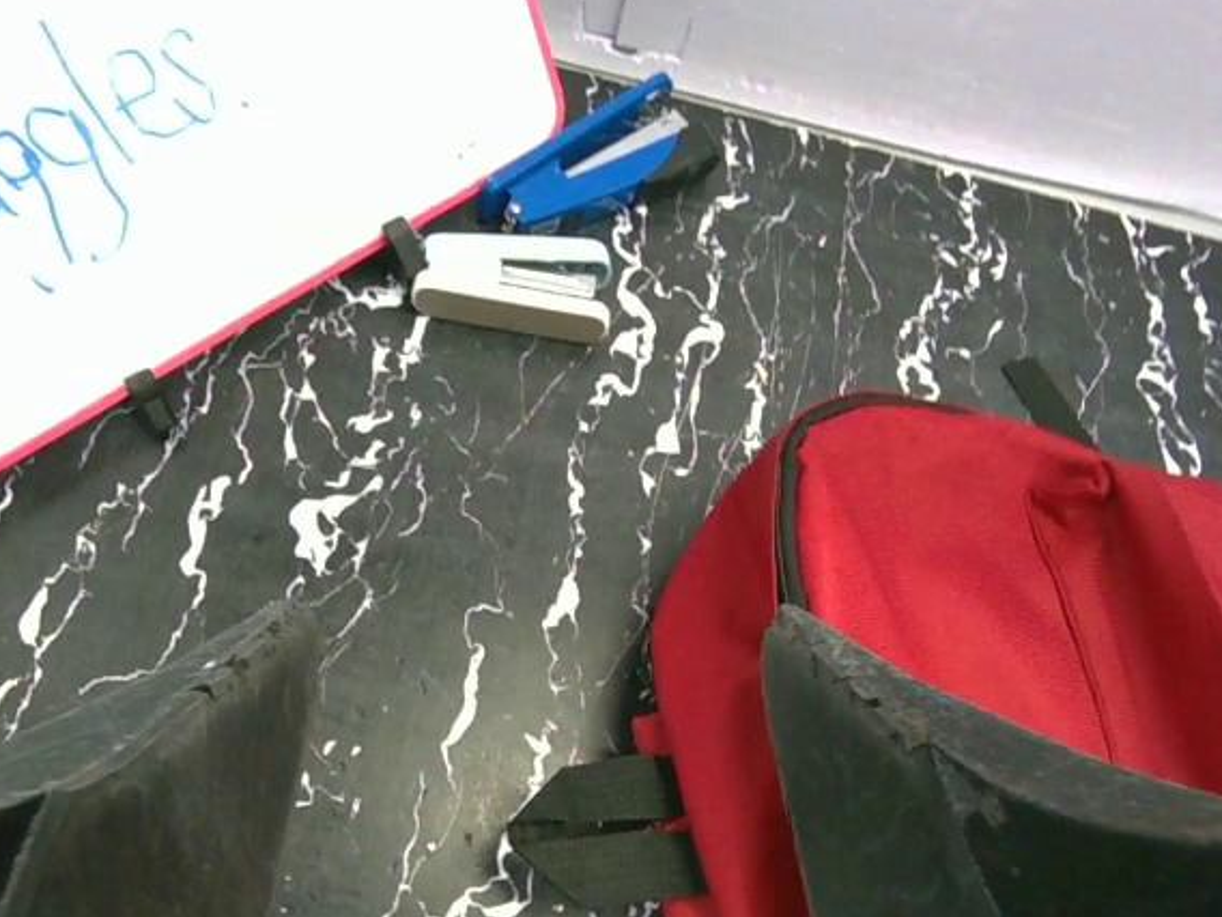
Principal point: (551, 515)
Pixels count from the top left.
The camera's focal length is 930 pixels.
What is the position of the blue stapler expressed in the camera frame? Axes: x right, y up, z backward. Answer in centimeters. Answer: [4.1, 20.5, -53.8]
